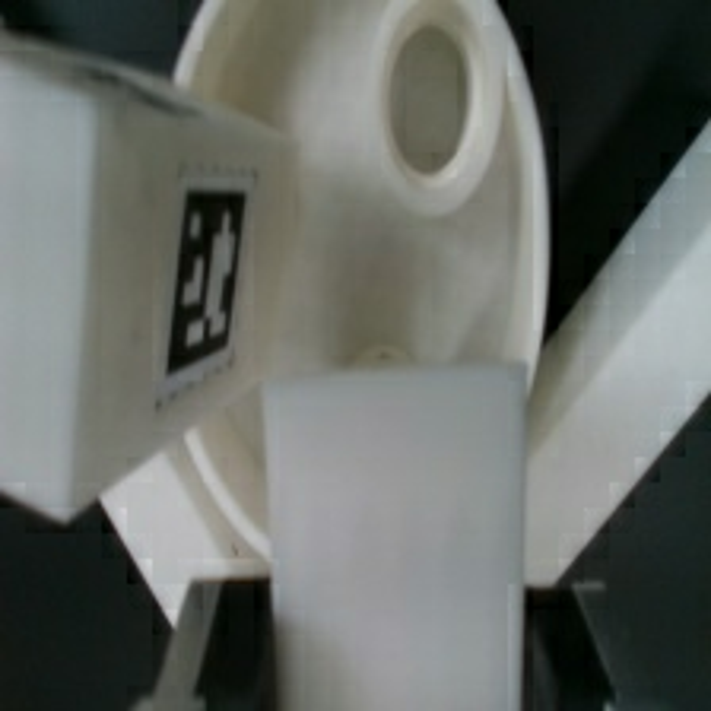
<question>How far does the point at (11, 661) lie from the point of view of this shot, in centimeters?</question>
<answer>18.9 cm.</answer>
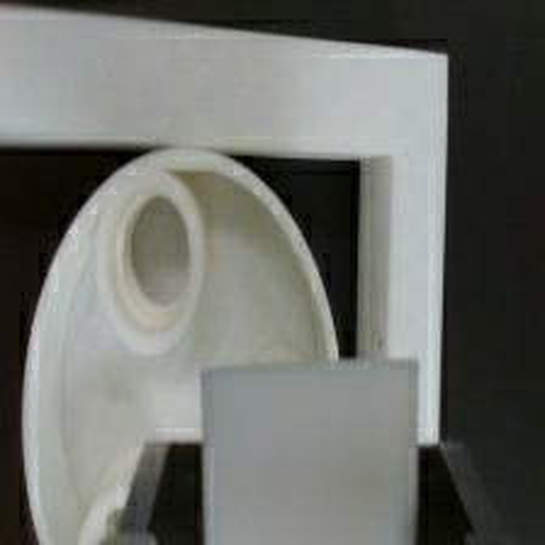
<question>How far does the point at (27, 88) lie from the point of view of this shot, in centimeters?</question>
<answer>11.6 cm.</answer>
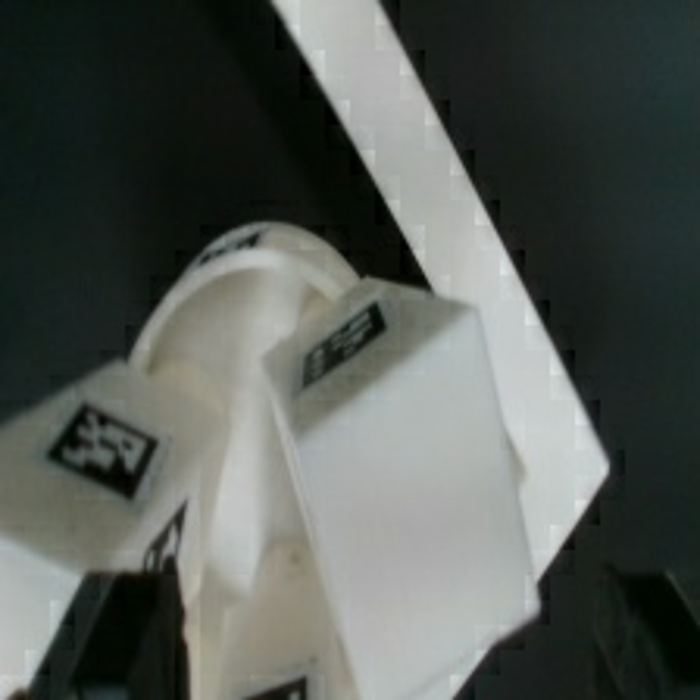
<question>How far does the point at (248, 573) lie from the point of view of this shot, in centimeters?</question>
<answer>18.3 cm.</answer>
